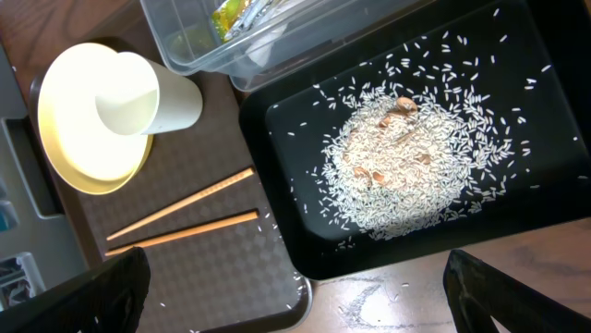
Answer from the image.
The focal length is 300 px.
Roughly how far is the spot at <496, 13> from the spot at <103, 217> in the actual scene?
19.5 inches
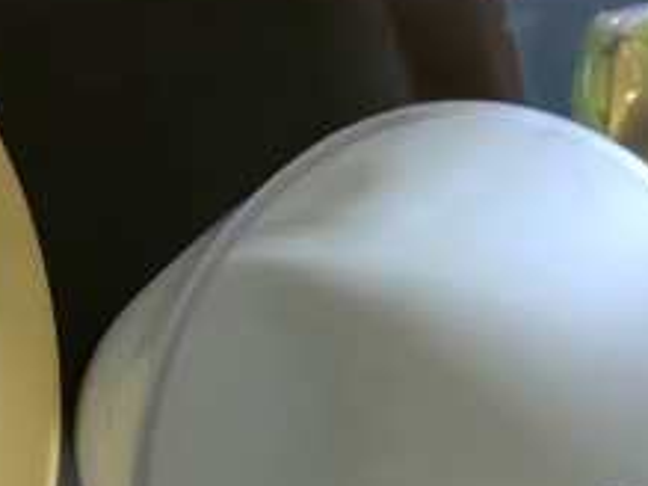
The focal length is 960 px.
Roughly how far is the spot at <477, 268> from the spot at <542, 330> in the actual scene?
0.5 inches
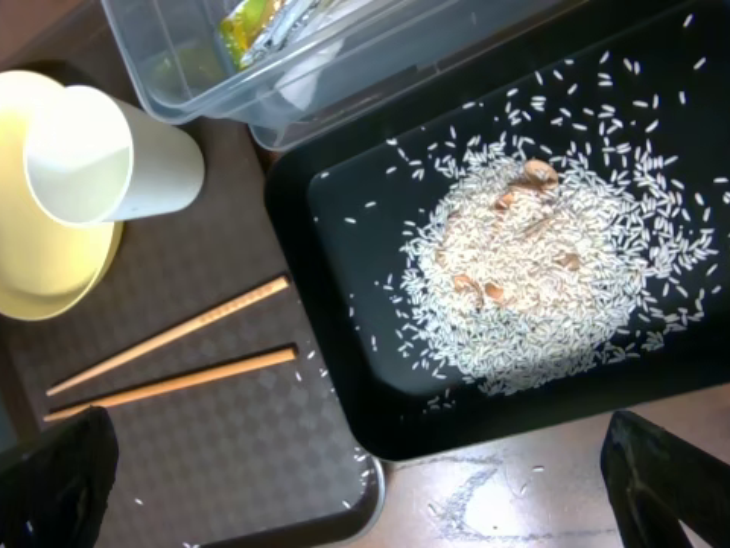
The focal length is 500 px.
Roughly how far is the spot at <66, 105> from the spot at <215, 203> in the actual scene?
4.1 inches
